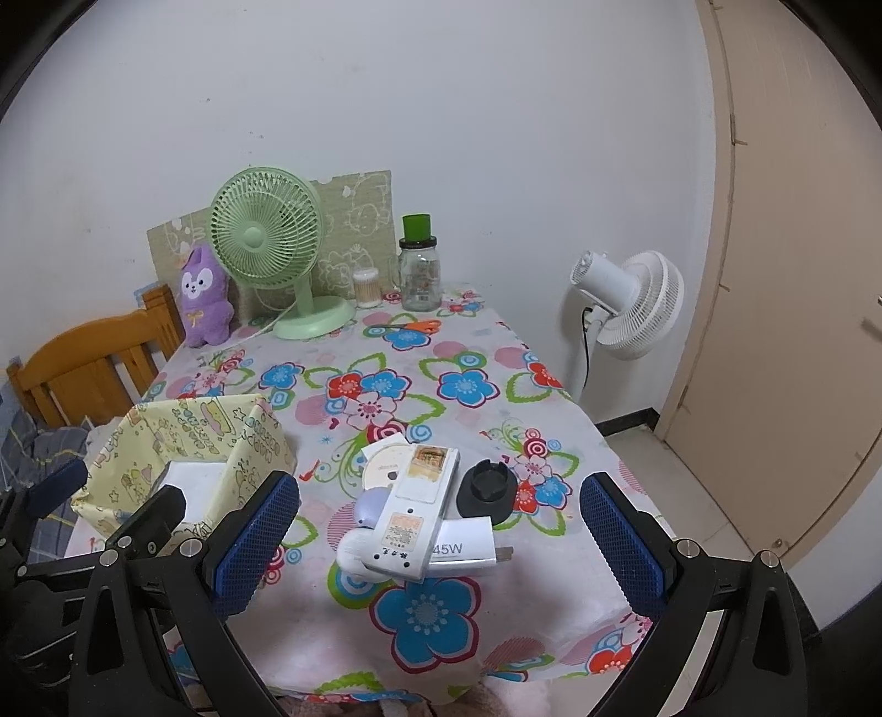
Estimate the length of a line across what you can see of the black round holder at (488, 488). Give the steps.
Real size ≈ 5.4 cm
Edges: (460, 483), (515, 499)
Size in the image = sqrt((515 - 460)^2 + (499 - 483)^2) = 57 px
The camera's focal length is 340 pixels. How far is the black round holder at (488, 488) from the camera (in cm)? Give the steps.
Distance from the camera = focal length * real size / size in the image = 340 * 5.4 / 57 = 32.2 cm
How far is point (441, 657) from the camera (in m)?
0.18
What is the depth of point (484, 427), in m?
0.38
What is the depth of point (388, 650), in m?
0.18
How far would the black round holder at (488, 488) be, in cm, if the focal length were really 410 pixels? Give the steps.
Distance from the camera = focal length * real size / size in the image = 410 * 5.4 / 57 = 38.8 cm
